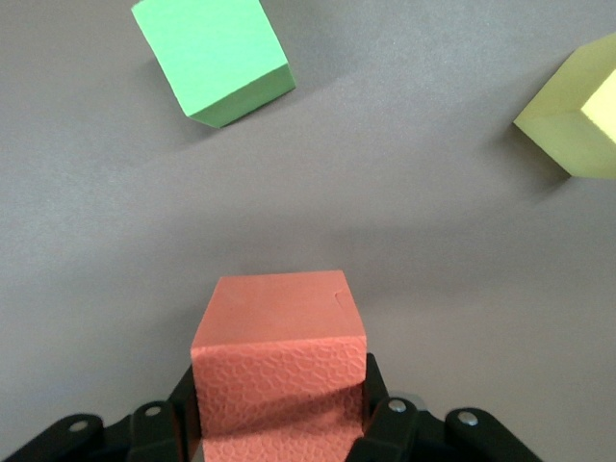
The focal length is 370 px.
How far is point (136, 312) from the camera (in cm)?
27.9
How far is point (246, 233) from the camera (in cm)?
26.6
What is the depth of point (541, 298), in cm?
27.4
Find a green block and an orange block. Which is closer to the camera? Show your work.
Green block: at (218, 53), depth ≈ 18.5 cm
Orange block: at (279, 348), depth ≈ 11.8 cm
Depths: 11.8 < 18.5
Answer: orange block
